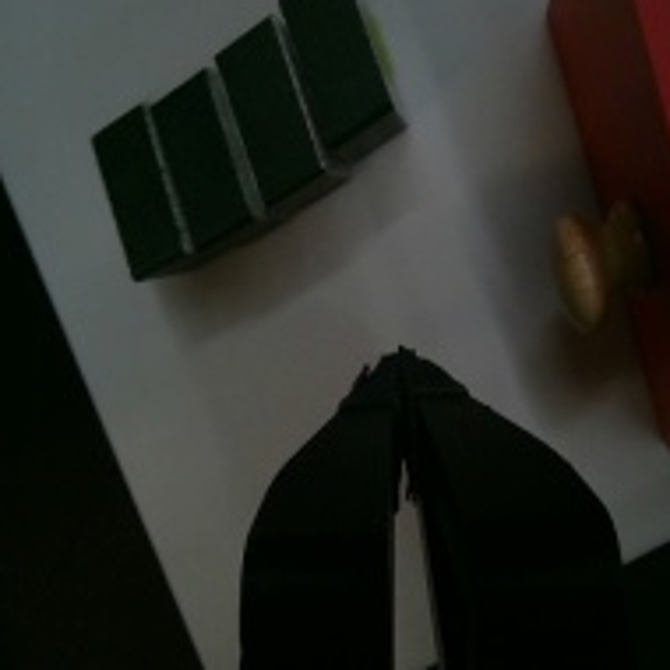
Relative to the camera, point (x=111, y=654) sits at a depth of 9.9 in.
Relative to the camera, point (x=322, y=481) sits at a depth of 3.4 in.
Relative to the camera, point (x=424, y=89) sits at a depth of 7.6 in.
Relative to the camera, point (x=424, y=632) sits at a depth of 8.4 in.
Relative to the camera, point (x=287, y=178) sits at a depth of 6.8 in.
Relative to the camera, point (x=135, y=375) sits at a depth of 9.2 in.
